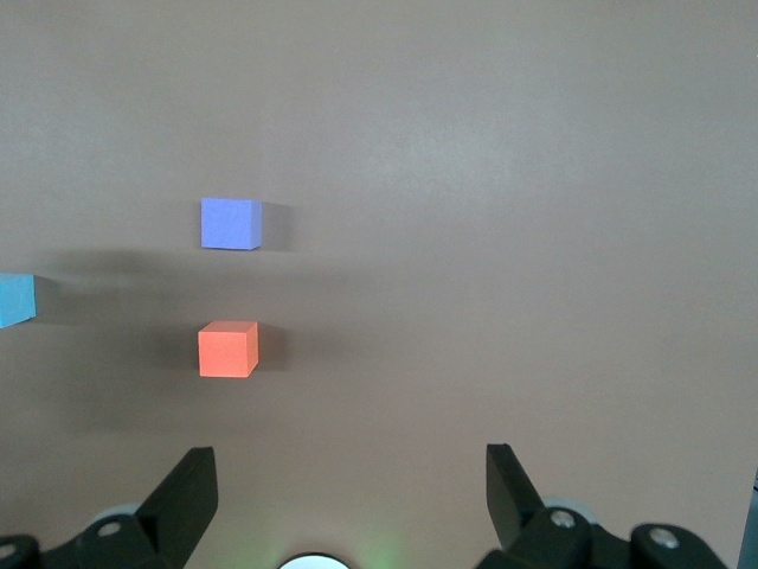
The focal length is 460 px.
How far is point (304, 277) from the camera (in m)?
0.630
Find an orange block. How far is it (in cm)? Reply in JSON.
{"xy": [227, 343], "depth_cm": 58.2}
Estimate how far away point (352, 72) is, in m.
0.585
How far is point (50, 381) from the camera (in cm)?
64.6
